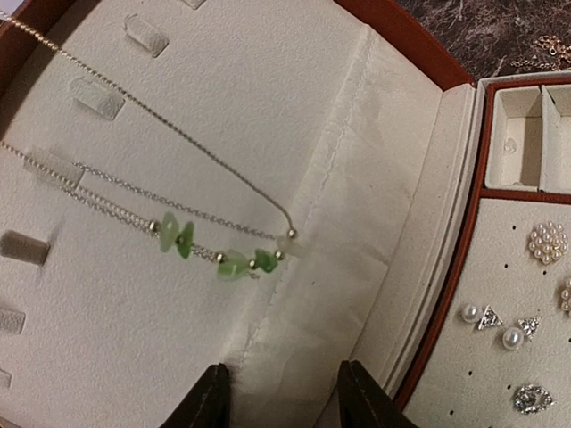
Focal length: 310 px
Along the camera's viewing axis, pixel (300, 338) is 10.6 cm out.
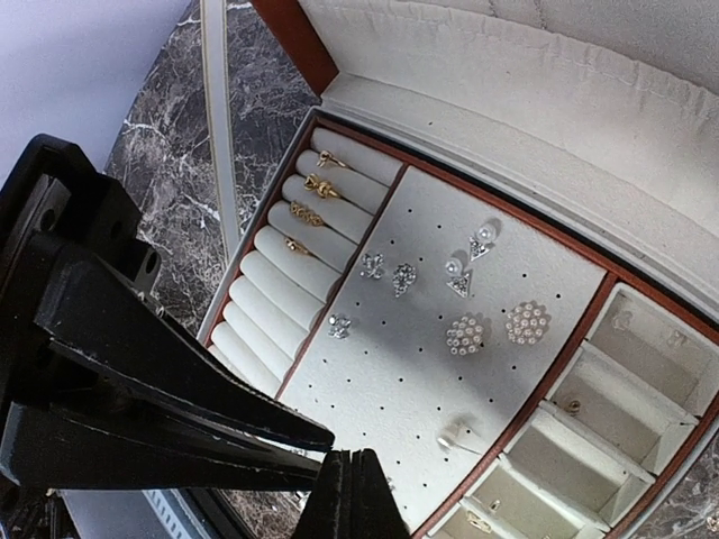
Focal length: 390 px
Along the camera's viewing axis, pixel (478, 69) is 11.7 cm out.
